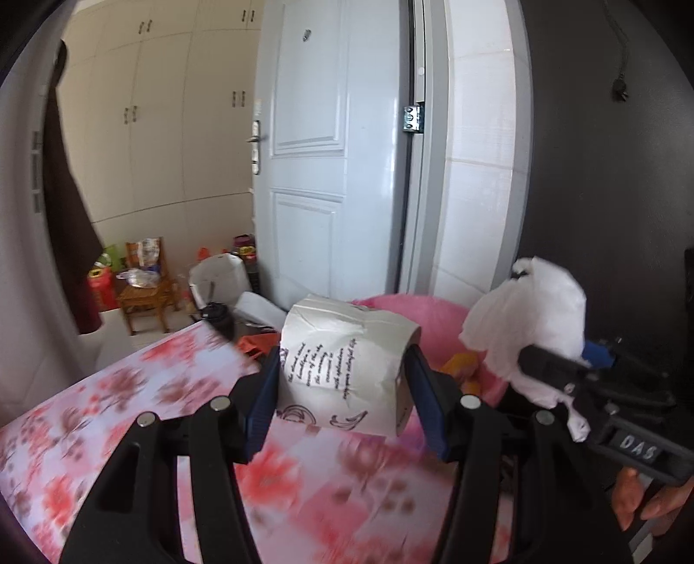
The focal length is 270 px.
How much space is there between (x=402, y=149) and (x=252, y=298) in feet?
2.840

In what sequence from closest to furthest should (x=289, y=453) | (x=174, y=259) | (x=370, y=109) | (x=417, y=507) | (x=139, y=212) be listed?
(x=417, y=507) < (x=289, y=453) < (x=370, y=109) < (x=139, y=212) < (x=174, y=259)

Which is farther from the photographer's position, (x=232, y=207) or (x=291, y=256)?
(x=232, y=207)

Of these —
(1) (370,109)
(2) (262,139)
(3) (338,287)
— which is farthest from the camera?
(2) (262,139)

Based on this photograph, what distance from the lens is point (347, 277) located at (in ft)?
3.200

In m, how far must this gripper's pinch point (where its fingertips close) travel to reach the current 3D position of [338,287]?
0.902

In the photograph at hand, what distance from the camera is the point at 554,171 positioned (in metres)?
0.395

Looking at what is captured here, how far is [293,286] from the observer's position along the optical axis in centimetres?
129.5

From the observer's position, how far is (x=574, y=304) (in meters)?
0.106

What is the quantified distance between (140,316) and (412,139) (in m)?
1.823

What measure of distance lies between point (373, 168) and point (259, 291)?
114.4cm

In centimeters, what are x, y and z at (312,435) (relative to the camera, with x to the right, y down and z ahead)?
(-3.7, 16.6, 26.2)

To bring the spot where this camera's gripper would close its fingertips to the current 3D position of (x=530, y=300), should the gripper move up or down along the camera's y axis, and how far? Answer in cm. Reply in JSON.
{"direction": "up", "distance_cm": 2.7}

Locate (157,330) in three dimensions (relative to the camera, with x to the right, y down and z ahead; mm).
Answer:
(-1172, 279, 1343)

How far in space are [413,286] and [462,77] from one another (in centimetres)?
60.9

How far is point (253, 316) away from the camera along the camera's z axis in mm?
1084

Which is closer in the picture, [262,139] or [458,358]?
[458,358]

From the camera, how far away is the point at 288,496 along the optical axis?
0.627 ft

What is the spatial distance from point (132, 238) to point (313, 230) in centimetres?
154.0

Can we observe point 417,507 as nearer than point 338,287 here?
Yes

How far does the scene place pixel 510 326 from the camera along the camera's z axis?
128 mm

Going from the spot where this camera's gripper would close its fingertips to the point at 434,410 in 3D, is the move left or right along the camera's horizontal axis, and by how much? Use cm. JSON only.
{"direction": "right", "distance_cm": 2.9}

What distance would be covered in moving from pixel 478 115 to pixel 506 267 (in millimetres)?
376

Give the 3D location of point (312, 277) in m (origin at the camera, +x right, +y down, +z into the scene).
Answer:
(-0.145, -0.036, 1.146)

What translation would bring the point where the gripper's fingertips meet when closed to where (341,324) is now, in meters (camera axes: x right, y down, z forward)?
(-0.002, -0.019, -0.023)

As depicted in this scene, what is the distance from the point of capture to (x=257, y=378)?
9.3cm

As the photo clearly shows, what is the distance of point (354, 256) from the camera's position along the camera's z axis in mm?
917
